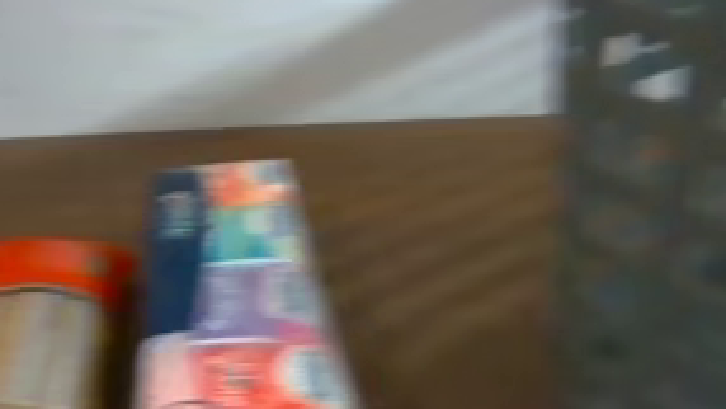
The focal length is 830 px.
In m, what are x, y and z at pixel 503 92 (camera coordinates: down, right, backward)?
(-0.080, 0.099, -0.638)

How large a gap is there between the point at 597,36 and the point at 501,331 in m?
0.202

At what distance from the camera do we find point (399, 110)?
632 mm

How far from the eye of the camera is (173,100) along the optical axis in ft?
1.965

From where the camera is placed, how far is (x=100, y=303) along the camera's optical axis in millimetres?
365

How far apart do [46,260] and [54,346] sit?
6.5 cm

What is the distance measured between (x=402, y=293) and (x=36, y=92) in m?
0.323

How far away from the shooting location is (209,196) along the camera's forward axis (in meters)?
0.399

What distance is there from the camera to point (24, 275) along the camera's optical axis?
0.364 metres

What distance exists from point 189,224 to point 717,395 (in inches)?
8.91

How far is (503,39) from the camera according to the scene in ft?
2.032

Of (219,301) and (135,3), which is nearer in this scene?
(219,301)

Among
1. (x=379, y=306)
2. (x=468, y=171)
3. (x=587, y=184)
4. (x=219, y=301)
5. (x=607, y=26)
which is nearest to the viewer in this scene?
(x=607, y=26)

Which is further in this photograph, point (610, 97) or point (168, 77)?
point (168, 77)

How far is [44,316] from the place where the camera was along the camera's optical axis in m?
0.341

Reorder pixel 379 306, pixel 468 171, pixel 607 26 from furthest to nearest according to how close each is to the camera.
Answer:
pixel 468 171 → pixel 379 306 → pixel 607 26

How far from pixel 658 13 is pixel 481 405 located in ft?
0.637

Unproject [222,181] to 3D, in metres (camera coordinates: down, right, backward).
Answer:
(-0.011, -0.072, -0.413)

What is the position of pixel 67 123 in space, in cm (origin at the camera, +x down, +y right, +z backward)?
(-6.1, -21.9, -59.4)

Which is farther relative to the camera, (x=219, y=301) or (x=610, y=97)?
(x=219, y=301)

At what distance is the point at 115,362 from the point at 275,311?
98 mm

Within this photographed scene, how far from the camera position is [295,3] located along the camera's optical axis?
1.910ft

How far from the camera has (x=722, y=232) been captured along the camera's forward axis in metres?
0.225
